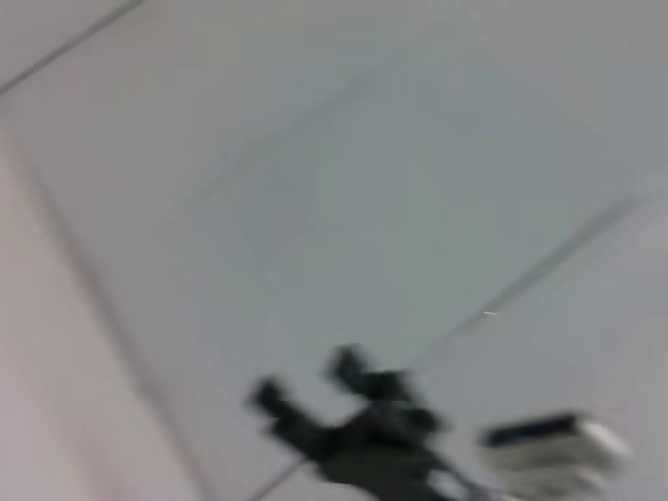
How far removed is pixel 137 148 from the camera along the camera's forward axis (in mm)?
951

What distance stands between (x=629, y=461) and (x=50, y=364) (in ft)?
1.866

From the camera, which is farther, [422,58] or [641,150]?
[422,58]

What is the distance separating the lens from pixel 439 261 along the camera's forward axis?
0.782 m

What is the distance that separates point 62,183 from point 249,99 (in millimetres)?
305

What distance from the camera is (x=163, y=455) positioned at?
674 millimetres

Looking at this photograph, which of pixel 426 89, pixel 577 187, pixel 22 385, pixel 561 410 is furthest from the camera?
pixel 426 89

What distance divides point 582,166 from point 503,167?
0.311ft

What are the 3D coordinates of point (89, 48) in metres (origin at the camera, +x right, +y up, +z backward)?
(-0.386, 0.336, -1.043)

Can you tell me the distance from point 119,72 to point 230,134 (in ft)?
0.765

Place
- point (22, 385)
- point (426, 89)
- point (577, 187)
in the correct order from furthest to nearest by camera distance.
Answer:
point (426, 89) > point (577, 187) > point (22, 385)

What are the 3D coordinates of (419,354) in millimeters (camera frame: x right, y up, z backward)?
(107, -116, -741)

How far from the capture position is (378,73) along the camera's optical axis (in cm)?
92.4

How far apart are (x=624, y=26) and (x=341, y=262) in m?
0.515

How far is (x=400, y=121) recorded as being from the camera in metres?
0.882

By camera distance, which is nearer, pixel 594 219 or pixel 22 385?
pixel 22 385

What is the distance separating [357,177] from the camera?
85.7 cm

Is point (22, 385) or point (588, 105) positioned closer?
point (22, 385)

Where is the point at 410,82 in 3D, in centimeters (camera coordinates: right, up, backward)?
(11.9, 24.5, -90.6)

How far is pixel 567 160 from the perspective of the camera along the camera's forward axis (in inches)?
31.79

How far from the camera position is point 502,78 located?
881mm

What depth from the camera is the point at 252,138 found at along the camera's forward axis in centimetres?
92.1

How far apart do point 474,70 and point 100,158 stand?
0.559 metres
